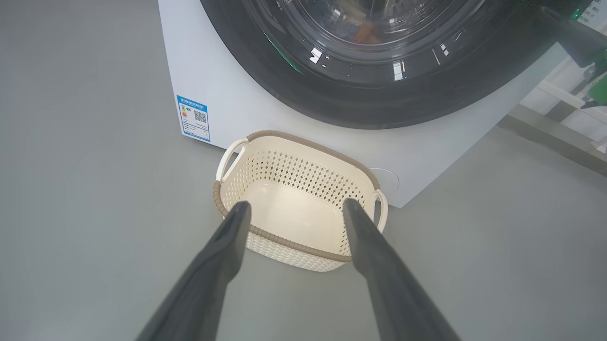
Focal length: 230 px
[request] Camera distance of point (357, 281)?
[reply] approx. 451 millimeters
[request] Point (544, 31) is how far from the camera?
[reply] approx. 231 millimeters
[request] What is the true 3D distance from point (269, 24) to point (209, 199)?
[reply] approx. 349 millimeters
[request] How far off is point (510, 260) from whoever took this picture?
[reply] approx. 584 millimeters
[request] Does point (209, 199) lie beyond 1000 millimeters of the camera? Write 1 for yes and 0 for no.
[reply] 0
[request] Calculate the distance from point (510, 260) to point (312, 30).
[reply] approx. 734 millimeters
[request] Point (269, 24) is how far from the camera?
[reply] approx. 311 millimeters
